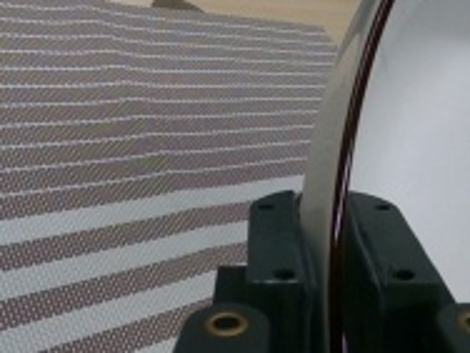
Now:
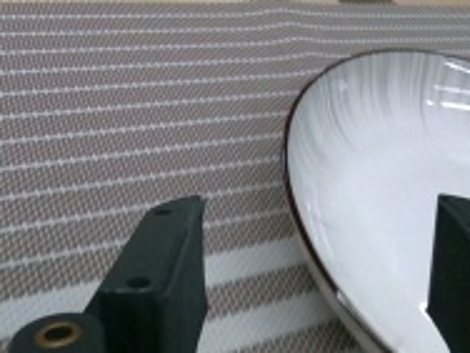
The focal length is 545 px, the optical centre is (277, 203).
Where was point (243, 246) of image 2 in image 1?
[15, 211]
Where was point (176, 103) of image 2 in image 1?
out of view
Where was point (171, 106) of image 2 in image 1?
out of view
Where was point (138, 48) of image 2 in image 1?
out of view
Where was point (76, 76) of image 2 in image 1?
out of view
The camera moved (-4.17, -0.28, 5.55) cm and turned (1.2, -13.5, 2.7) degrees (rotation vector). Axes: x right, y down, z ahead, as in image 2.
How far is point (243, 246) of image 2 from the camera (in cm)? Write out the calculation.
In image 1: (15, 211)
Lens distortion: small
Corrected for the turn = (15, 211) rotated by (-1.2, 13.5, -2.7) degrees = (160, 230)
Shift in x = 160 - 243 = -83 px
Pixels from centre = 160 - 277 = -117 px
Depth = (focal length · move right - pixels from centre · move ahead) / shift = (545 · (-4.17) - (-117) · 5.55) / (-83) = (-2272.65 - (-649.35)) / (-83) = -1623.3 / (-83) = 19.6 cm
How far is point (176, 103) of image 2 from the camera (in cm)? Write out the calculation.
In image 1: out of view, so can't triangulate
Depth by eye ≈ 23.0 cm
